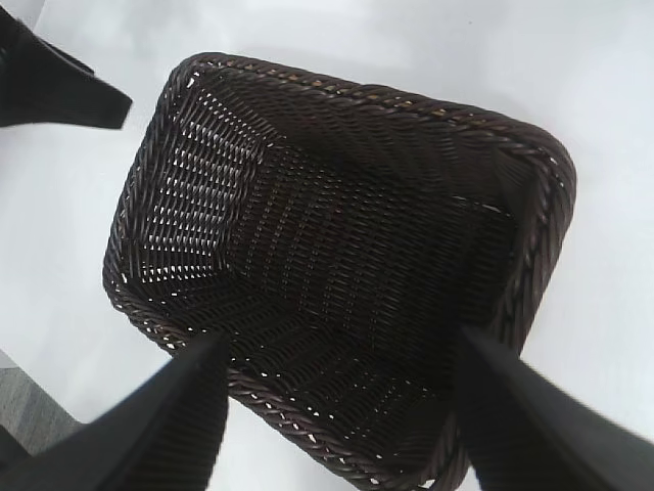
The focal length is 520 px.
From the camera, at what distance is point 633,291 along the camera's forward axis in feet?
0.992

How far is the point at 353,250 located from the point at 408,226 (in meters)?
0.044

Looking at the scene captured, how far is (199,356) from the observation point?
0.104 meters

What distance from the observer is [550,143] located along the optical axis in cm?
23.4

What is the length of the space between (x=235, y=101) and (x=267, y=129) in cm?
4.2

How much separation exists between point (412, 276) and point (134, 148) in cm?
34.0

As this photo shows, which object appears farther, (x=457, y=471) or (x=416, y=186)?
(x=416, y=186)

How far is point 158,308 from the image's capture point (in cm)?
35.7

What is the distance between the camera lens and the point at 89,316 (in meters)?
0.518

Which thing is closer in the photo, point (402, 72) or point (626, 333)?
point (626, 333)

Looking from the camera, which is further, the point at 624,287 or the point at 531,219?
the point at 624,287

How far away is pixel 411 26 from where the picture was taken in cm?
41.3

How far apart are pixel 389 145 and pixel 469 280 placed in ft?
0.332

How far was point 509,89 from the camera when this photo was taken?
36.4 centimetres

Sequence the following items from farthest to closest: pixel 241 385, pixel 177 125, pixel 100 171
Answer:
pixel 100 171
pixel 177 125
pixel 241 385

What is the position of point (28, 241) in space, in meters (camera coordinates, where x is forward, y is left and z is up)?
(0.589, 0.336, -0.008)

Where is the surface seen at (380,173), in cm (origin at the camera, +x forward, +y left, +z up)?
(38.4, -3.7, 4.5)

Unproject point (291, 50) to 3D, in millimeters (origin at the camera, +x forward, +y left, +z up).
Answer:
(463, 34, 162)

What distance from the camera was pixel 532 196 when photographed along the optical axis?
0.777 ft

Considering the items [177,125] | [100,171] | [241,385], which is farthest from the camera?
[100,171]

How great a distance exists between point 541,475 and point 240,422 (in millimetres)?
360

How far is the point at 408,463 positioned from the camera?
0.784 ft

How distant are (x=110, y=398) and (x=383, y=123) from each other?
0.365m
